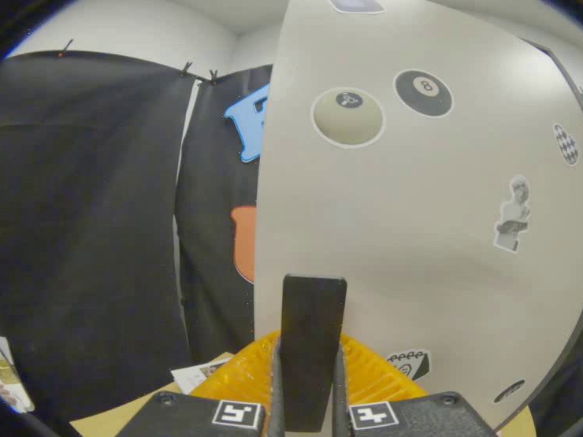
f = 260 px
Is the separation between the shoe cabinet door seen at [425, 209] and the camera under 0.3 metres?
Yes.
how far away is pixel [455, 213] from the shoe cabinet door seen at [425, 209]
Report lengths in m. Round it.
0.03 metres.
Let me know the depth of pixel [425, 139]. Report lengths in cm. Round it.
17 centimetres.
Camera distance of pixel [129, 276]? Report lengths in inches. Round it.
36 inches.
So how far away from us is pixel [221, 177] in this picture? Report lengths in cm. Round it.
106 centimetres.
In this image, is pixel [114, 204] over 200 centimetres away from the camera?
No.
